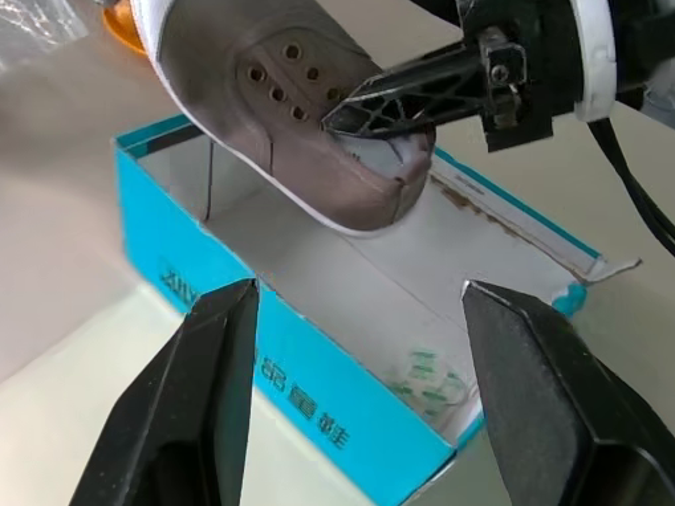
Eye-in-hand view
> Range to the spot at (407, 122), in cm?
approx. 21.1 cm
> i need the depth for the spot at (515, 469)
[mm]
approx. 76 mm
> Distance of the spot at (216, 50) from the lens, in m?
approx. 0.201 m
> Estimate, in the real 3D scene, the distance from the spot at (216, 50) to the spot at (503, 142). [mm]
approx. 117 mm
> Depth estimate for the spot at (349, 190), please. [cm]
approx. 22.1 cm
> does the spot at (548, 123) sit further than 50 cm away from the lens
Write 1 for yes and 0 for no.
0
